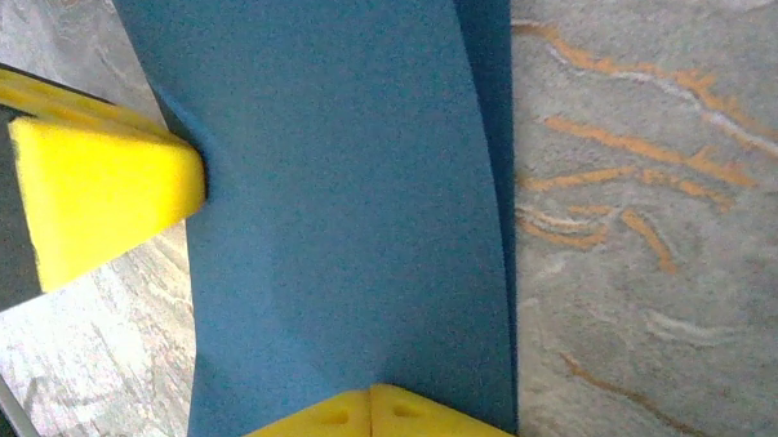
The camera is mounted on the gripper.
| fingertip distance (the thin dark blue paper sheet seen at 297,39) | 7.0 centimetres. |
